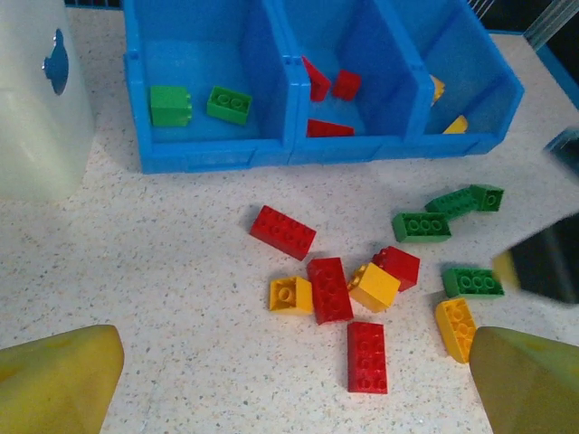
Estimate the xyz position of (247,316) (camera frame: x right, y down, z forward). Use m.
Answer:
(-0.040, 0.097, 0.339)

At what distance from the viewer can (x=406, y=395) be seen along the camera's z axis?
344mm

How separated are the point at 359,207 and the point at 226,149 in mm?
178

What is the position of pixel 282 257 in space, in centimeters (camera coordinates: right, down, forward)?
(-0.7, 4.3, 37.6)

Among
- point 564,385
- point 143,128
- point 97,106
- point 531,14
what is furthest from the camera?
point 531,14

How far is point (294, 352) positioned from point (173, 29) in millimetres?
418

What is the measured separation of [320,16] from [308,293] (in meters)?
0.383

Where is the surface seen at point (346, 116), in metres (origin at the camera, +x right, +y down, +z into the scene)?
(0.080, -0.140, 0.491)

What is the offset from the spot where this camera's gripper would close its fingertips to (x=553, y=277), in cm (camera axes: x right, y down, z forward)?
(18.9, 1.0, 15.8)

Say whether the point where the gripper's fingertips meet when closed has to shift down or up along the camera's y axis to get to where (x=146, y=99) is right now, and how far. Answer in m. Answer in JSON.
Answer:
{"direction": "up", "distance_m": 0.137}

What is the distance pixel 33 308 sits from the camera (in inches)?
11.65

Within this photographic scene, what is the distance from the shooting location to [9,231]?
0.318 meters

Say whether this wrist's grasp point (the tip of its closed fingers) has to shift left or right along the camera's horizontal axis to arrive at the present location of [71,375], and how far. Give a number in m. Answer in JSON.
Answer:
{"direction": "left", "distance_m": 0.048}

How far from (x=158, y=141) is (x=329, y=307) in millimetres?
261

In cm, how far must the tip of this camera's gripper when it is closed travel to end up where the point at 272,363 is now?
25.5

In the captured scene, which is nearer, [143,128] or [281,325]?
[143,128]

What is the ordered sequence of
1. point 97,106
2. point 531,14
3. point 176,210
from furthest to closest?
point 531,14 → point 97,106 → point 176,210

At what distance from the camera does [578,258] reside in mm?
245

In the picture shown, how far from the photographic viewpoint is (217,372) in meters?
0.311

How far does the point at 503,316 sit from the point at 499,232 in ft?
0.387

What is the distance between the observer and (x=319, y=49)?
1.755 ft

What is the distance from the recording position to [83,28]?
17.57 inches

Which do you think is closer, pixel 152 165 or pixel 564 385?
pixel 564 385

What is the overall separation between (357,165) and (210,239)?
21.6 centimetres

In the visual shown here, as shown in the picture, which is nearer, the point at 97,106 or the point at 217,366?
the point at 217,366

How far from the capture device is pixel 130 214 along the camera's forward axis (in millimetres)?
354

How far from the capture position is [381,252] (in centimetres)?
38.2
